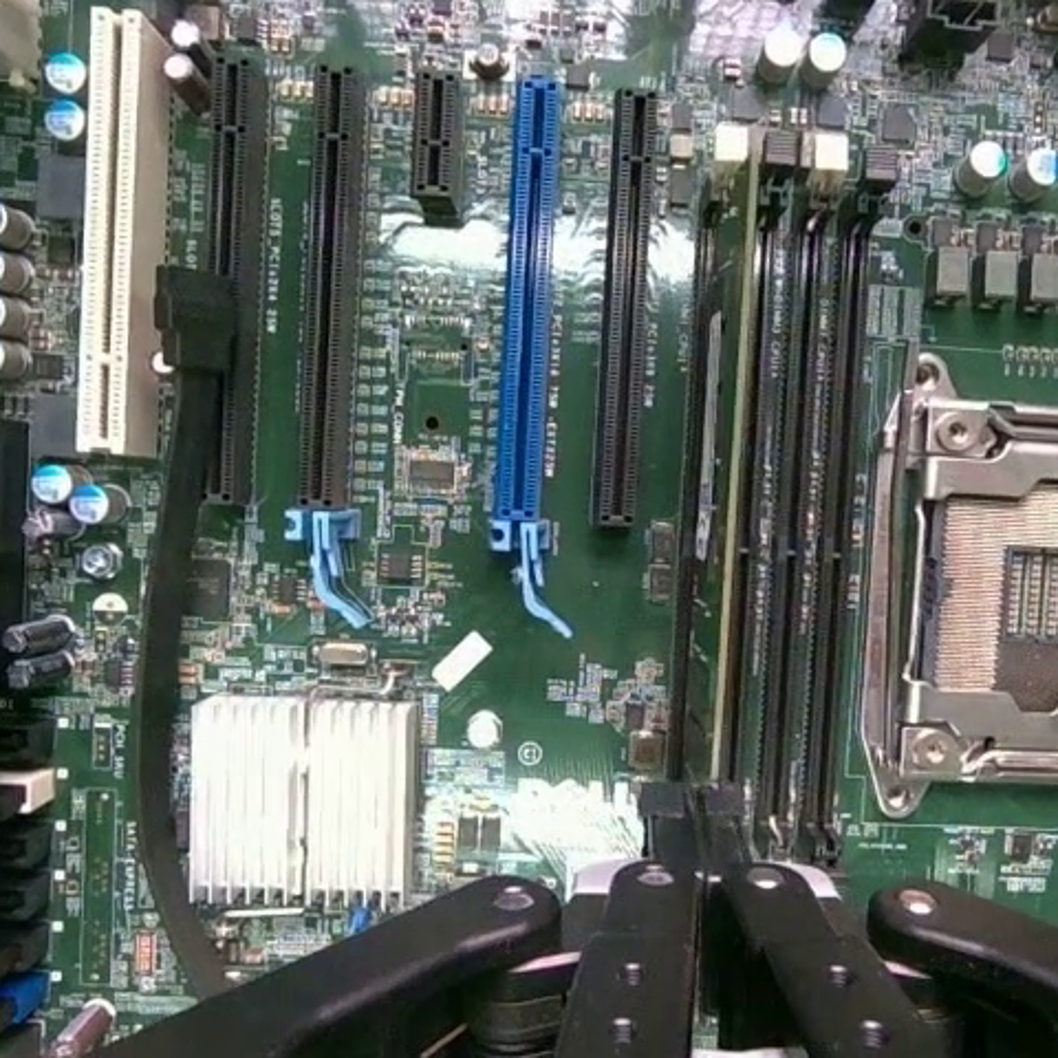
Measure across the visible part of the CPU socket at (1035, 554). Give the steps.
Real size ~ 8.2 cm
Endpoints: (1023, 781), (1043, 409)
Size in pixels = sqrt((1043 - 1023)**2 + (781 - 409)**2) = 373 px
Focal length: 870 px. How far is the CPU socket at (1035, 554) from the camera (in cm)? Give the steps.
Distance from the camera = focal length * real size / size in pixels = 870 * 8.2 / 373 = 19.1 cm
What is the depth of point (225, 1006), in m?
0.078
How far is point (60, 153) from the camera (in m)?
0.178
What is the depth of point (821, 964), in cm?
8.6
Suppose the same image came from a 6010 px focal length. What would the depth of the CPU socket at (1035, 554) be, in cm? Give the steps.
Distance from the camera = focal length * real size / size in pixels = 6010 * 8.2 / 373 = 132.1 cm
